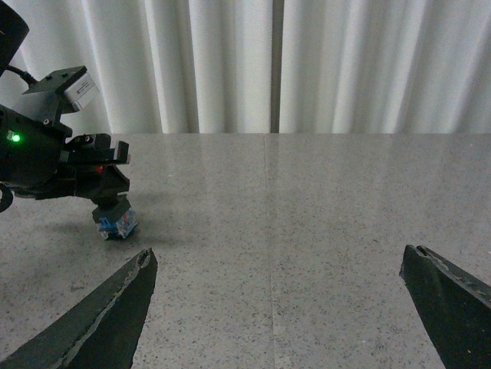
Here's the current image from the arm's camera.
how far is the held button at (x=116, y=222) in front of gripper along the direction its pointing 18.5 centimeters
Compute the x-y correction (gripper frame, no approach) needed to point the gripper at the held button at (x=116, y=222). 14.6 centimeters left; 12.4 centimeters down
